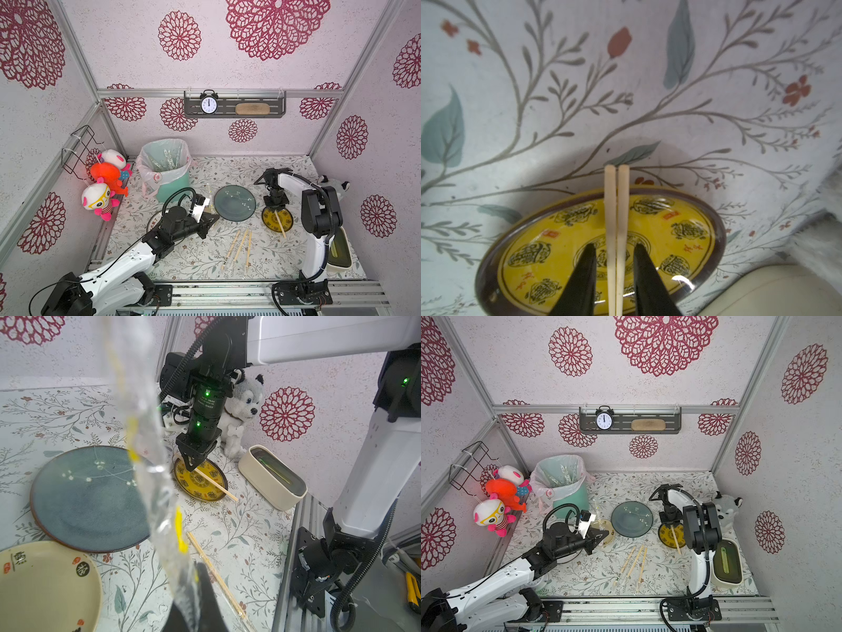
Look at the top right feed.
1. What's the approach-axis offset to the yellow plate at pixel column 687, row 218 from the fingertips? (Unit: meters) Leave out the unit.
0.021
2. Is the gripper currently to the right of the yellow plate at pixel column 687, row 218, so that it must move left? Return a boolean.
False
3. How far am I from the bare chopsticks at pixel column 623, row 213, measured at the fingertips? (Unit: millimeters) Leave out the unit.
26
